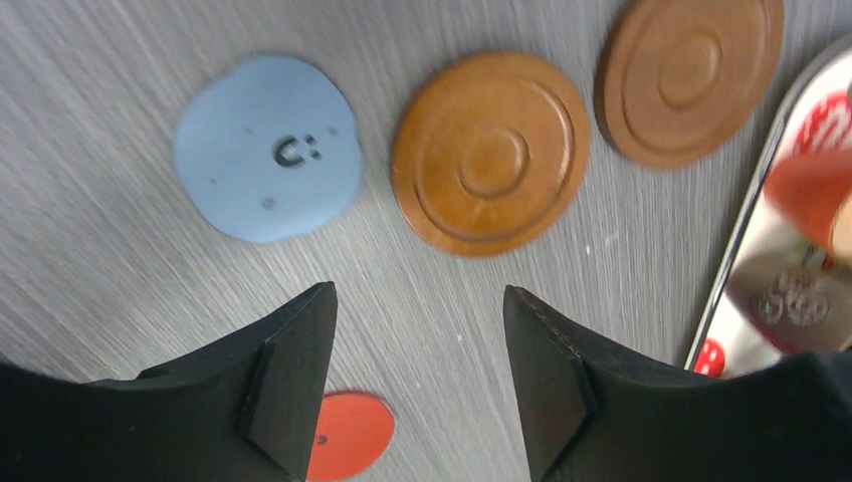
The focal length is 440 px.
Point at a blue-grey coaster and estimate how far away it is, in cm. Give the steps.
Location: (267, 150)
Edges: (191, 198), (348, 104)
Span in the image = √((348 - 191)² + (198 - 104)²) = 183 px
Actual span ≈ 8.6 cm
Depth = focal length × actual span / span in the image = 440 × 8.6 / 183 = 20.7 cm
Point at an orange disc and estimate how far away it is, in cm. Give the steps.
Location: (492, 136)
Edges: (490, 53), (490, 254)
Span in the image = 254 - 53 = 201 px
Actual span ≈ 10.6 cm
Depth = focal length × actual span / span in the image = 440 × 10.6 / 201 = 23.2 cm
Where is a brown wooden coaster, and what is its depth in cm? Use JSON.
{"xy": [693, 49], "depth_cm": 22.9}
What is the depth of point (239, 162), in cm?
20.0
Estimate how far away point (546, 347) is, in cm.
9.8
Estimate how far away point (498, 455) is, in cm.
35.9
